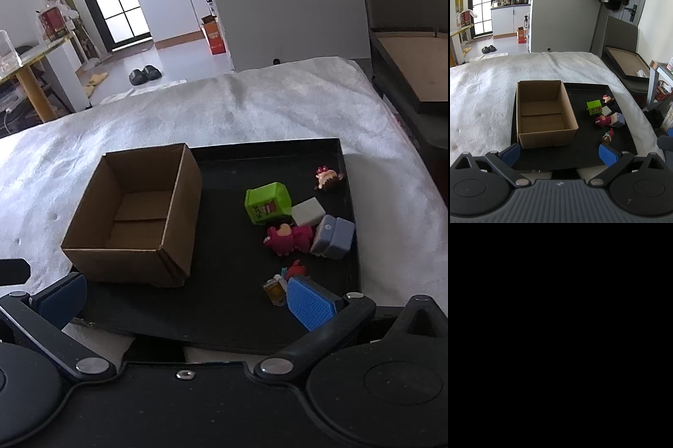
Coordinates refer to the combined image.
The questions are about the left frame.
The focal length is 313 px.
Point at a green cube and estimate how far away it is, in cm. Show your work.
Position in the image: (267, 203)
Edges: (245, 210), (290, 197)
Size in the image = sqrt((290 - 245)^2 + (210 - 197)^2) = 47 px
Real size: about 6.1 cm
Depth = focal length * real size / size in the image = 313 * 6.1 / 47 = 40.6 cm
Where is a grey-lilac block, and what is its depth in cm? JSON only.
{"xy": [333, 236], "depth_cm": 33.0}
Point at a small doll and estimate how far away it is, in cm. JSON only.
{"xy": [328, 178], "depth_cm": 40.1}
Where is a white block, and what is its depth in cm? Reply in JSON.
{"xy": [307, 211], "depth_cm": 38.7}
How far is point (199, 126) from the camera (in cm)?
66.6
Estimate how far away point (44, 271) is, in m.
0.48
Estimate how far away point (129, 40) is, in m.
3.09
